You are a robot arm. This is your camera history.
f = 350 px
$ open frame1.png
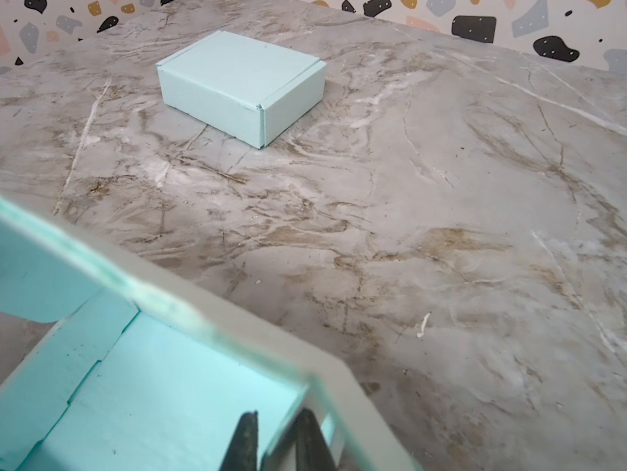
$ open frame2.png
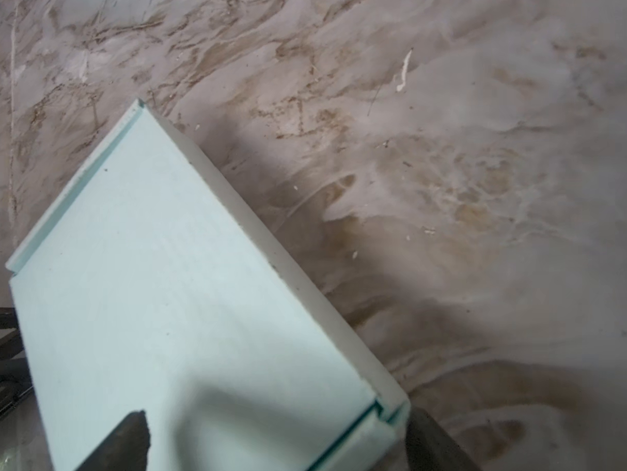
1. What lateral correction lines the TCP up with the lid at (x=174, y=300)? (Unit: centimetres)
3.3 cm left.
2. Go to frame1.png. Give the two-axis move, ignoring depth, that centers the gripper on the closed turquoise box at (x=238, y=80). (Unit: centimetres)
3.3 cm left, then 5.7 cm up.
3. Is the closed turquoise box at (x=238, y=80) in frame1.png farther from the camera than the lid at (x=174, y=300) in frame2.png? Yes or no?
Yes.
